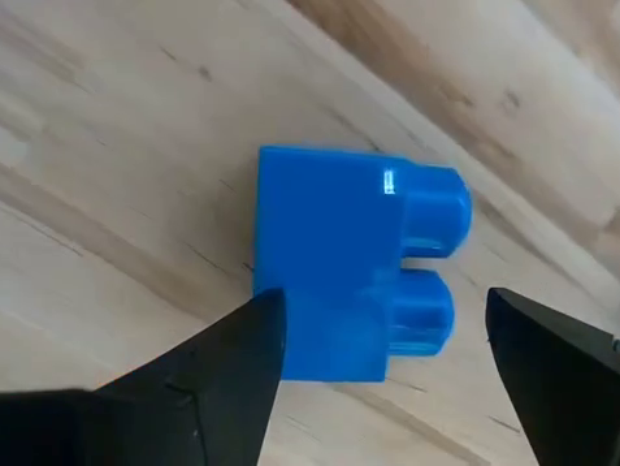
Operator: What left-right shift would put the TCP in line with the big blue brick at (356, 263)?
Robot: 0.9 cm to the left to line up with the big blue brick at (356, 263).
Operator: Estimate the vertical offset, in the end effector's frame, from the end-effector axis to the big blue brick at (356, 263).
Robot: The big blue brick at (356, 263) is 0.9 cm up.
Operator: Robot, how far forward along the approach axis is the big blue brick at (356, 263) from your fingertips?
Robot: 0.5 cm or so.
